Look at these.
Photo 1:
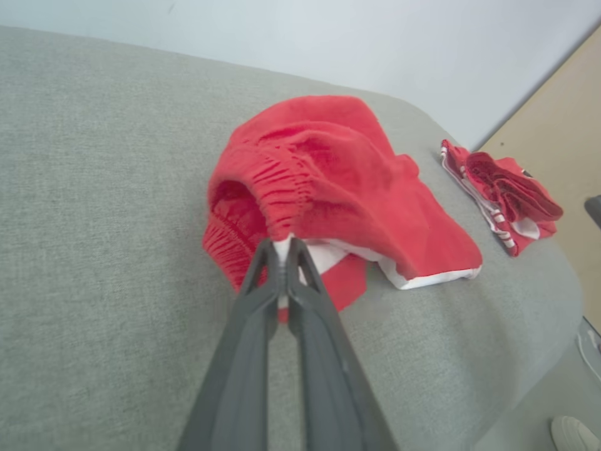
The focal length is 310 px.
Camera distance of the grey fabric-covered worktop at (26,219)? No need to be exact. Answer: 15 centimetres
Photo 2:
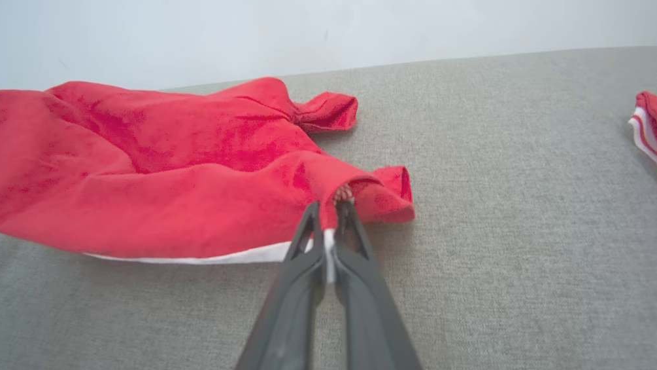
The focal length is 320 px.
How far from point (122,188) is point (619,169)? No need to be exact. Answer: 30 centimetres
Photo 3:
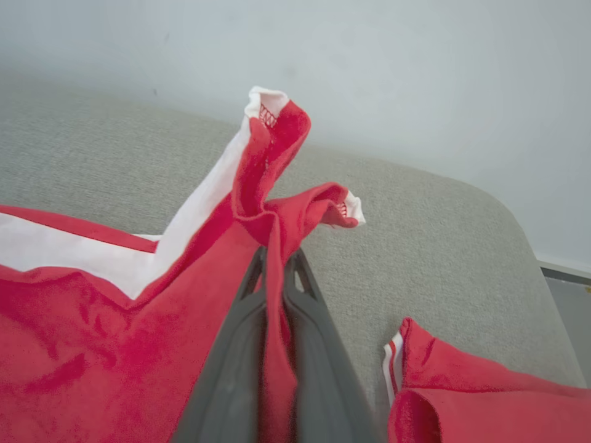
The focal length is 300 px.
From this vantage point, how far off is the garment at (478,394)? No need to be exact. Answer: 19 centimetres
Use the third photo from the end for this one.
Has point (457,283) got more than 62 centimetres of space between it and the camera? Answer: No
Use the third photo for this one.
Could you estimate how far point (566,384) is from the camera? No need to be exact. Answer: 24 centimetres
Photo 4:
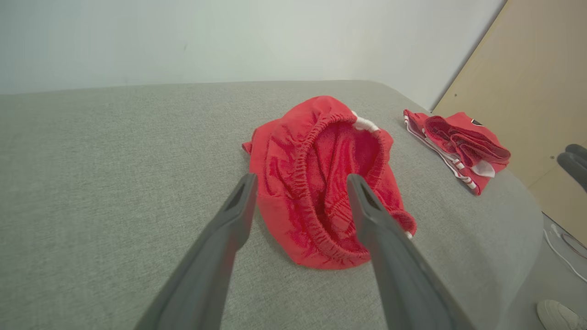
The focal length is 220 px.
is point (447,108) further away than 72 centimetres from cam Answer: Yes
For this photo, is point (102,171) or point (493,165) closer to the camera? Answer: Point (102,171)
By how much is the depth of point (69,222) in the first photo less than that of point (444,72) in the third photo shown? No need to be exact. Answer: 28 centimetres
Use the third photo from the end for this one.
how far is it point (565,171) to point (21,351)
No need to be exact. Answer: 35 centimetres
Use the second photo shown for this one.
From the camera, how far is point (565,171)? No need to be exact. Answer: 20 centimetres
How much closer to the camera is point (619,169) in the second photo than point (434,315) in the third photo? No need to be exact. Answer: 5 centimetres
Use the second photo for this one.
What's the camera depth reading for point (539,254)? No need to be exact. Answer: 16 centimetres
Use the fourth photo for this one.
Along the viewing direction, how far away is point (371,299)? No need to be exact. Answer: 19 centimetres
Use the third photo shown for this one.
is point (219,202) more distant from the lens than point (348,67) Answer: No
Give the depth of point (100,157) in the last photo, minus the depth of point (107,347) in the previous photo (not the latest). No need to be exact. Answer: 4 centimetres
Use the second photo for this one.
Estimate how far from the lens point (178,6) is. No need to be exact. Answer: 59 centimetres
